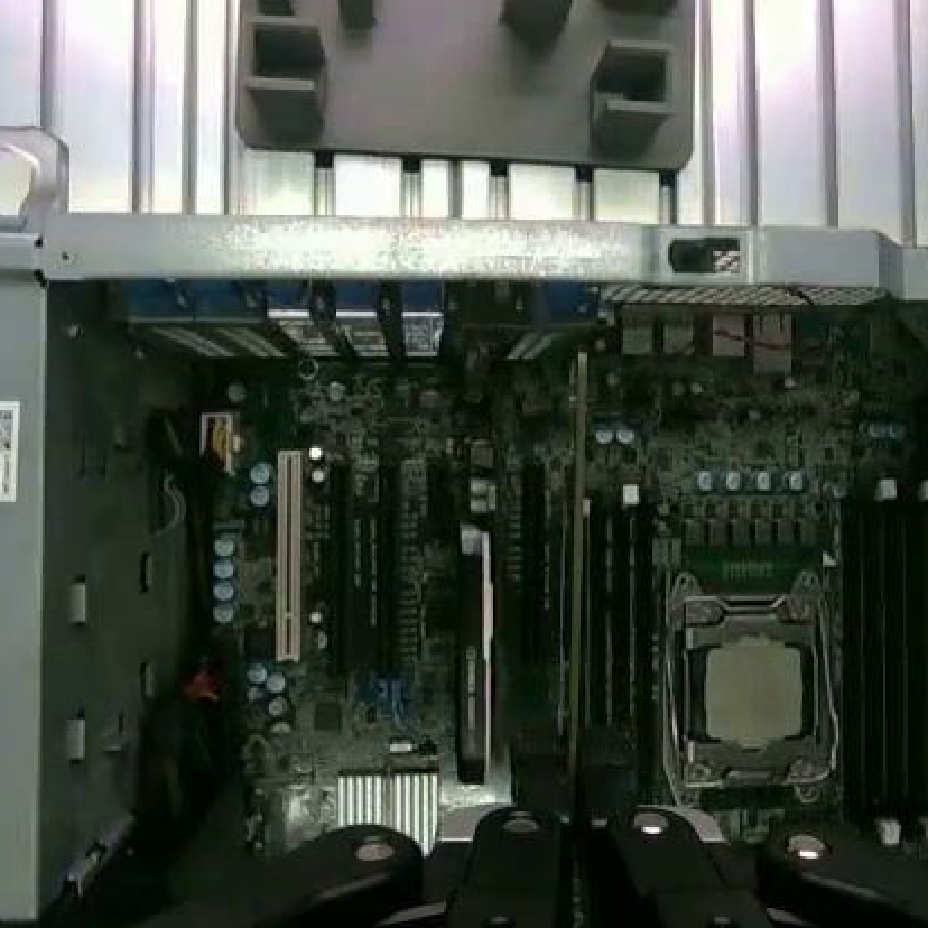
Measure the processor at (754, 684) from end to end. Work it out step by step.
True span ≈ 4.8 cm
Opposite edges: (754, 637), (754, 747)
Span in pixels = 747 − 637 = 110 px
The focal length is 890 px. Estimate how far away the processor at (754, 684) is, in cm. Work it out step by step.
Distance = focal length × true span ÷ span in pixels = 890 × 4.8 ÷ 110 = 38.8 cm
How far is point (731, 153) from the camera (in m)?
0.42
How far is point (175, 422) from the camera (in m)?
0.32
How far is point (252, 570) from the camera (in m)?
0.37
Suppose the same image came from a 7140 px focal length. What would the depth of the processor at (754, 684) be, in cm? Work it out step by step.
Distance = focal length × true span ÷ span in pixels = 7140 × 4.8 ÷ 110 = 311.6 cm
